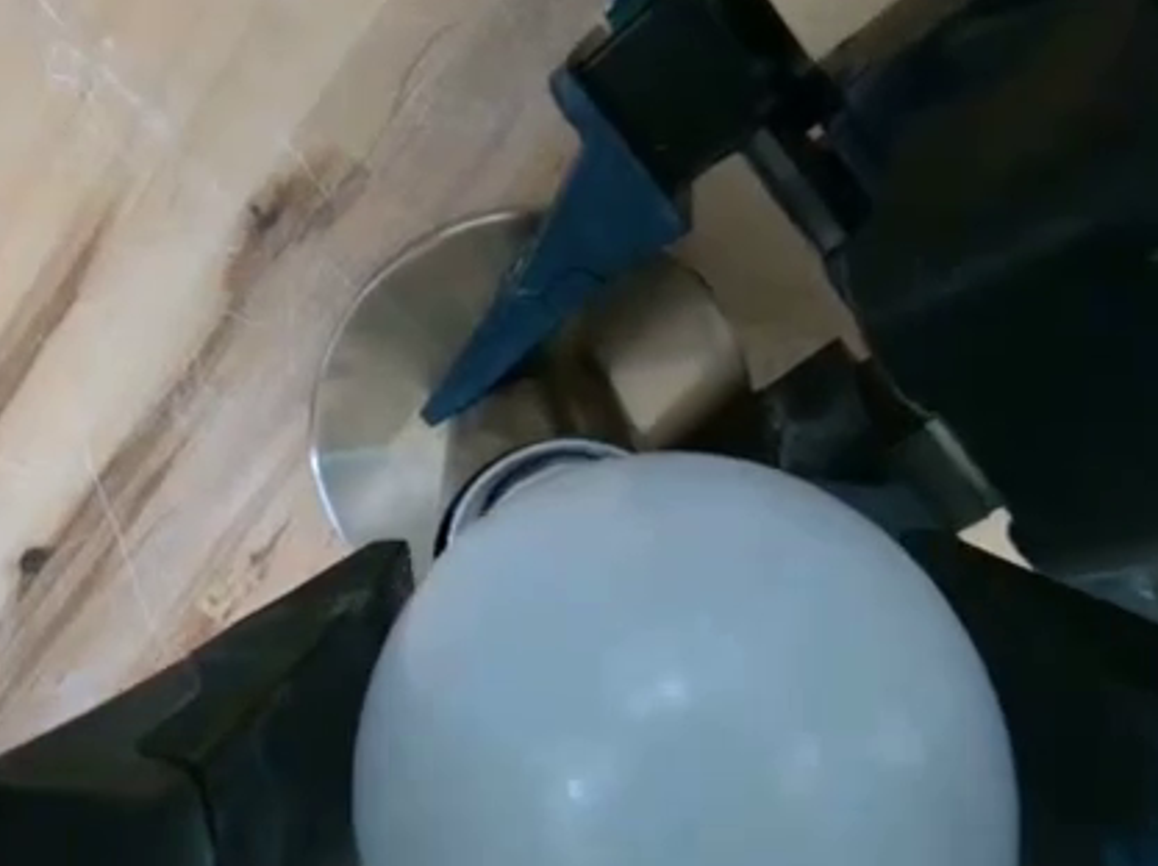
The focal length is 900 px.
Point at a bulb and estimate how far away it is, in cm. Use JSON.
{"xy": [687, 750], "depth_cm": 6.7}
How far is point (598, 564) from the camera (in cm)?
7.4
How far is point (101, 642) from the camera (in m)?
0.229
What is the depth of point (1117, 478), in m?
0.095
